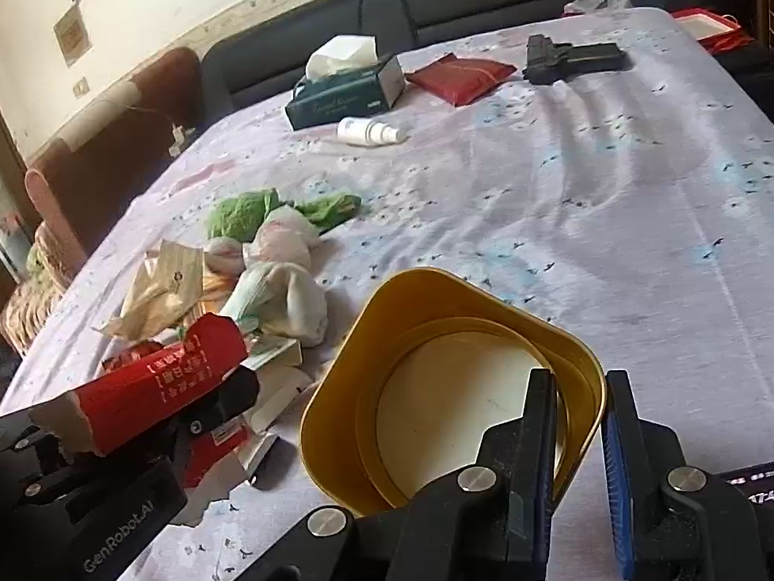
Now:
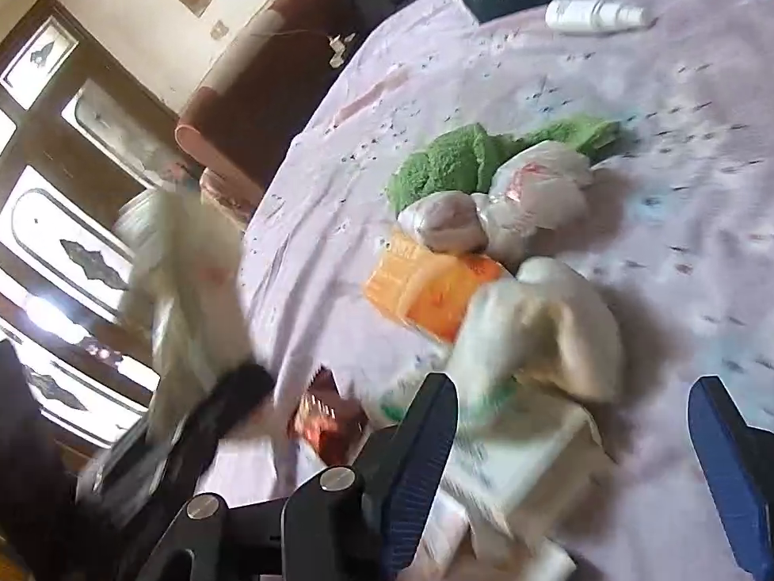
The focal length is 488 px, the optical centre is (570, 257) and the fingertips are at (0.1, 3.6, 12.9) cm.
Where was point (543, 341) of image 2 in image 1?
[278, 297]
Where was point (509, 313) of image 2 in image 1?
[261, 273]
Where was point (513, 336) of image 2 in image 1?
[261, 285]
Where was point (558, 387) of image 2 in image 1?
[284, 332]
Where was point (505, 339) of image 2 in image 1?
[256, 286]
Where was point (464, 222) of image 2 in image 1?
[234, 257]
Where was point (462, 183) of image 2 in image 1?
[252, 224]
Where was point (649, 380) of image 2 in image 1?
[340, 336]
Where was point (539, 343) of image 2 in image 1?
[275, 297]
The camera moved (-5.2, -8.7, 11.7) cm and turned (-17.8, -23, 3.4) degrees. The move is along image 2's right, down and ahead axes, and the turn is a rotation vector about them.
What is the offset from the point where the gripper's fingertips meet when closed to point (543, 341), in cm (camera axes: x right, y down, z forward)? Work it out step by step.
Same point in image 1: (278, 297)
Lens distortion: noticeable, but triangulation still works here
With the camera's turn undone = (278, 297) rotated by (17.8, 23, -3.4) degrees = (499, 156)
Disparity in y = 156 - 341 = -185 px
Pixels from centre = 156 - 257 = -101 px
Depth = (focal length × move down - pixels from centre × move ahead) / disparity = (488 × (-8.7) - (-101) × 11.7) / (-185) = (-4245.6 - (-1181.7)) / (-185) = -3063.9 / (-185) = 16.6 cm
Right of the camera = (x - centre x) × depth / focal length = (543 - 570) × 16.6 / 488 = -0.9 cm
Down from the camera = (y - centre y) × depth / focal length = (341 - 257) × 16.6 / 488 = 2.9 cm
From the fingertips = (right, down, depth) - fingertips = (-0.9, 2.9, 16.6) - (0.1, 3.6, 12.9) = (-1.0, -0.7, 3.7) cm
Between the fingers? no
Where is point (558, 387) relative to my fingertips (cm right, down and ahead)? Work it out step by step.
Same point in image 1: (284, 332)
Lens distortion: noticeable, but triangulation still works here
With the camera's turn undone = (284, 332) rotated by (17.8, 23, -3.4) degrees = (508, 187)
Disparity in y = 187 - 387 = -200 px
Pixels from centre = 187 - 257 = -70 px
Depth = (focal length × move down - pixels from centre × move ahead) / disparity = (488 × (-8.7) - (-70) × 11.7) / (-200) = (-4245.6 - (-819)) / (-200) = -3426.6 / (-200) = 17.1 cm
Right of the camera = (x - centre x) × depth / focal length = (558 - 570) × 17.1 / 488 = -0.4 cm
Down from the camera = (y - centre y) × depth / focal length = (387 - 257) × 17.1 / 488 = 4.6 cm
From the fingertips = (right, down, depth) - fingertips = (-0.4, 4.6, 17.1) - (0.1, 3.6, 12.9) = (-0.5, 1.0, 4.2) cm
Between the fingers? no
